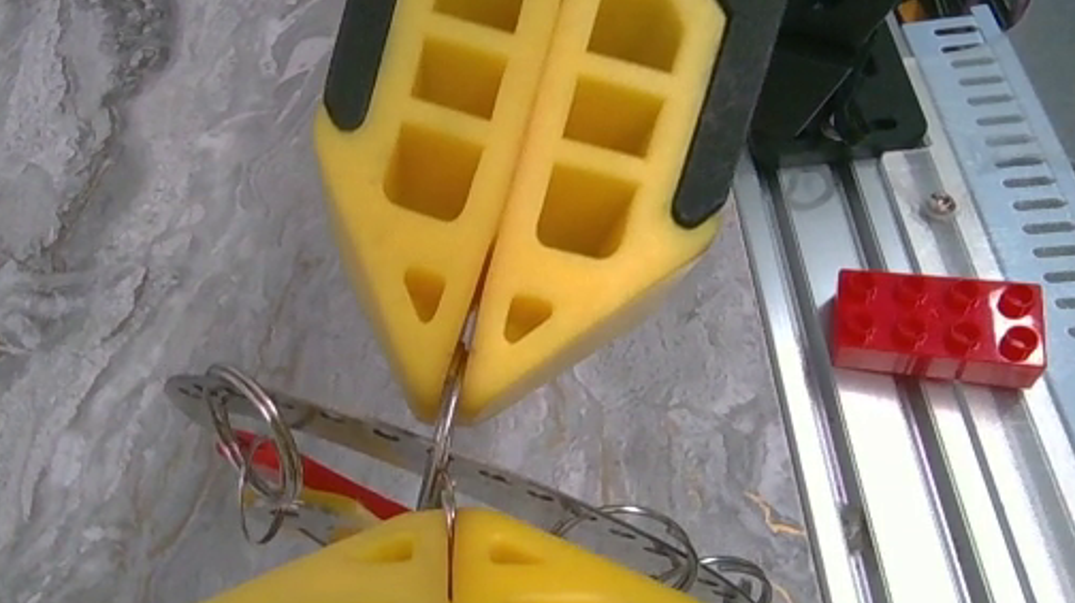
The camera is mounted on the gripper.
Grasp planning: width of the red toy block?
About 3.6cm
